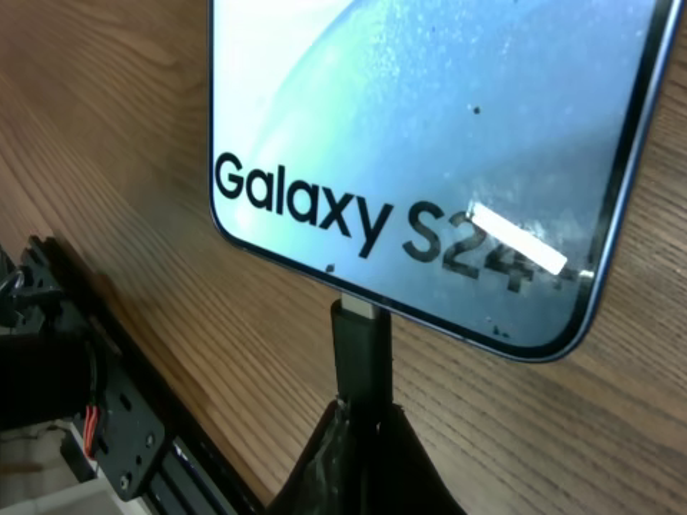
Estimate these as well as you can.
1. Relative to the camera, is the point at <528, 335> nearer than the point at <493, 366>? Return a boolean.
True
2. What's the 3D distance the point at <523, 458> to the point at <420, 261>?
Around 194 mm.
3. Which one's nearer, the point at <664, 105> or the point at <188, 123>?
It looks like the point at <664, 105> is nearer.
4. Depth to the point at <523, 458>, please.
About 219 mm.
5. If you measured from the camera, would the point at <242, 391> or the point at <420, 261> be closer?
The point at <420, 261>.
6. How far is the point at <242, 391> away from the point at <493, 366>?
Close to 171 mm.
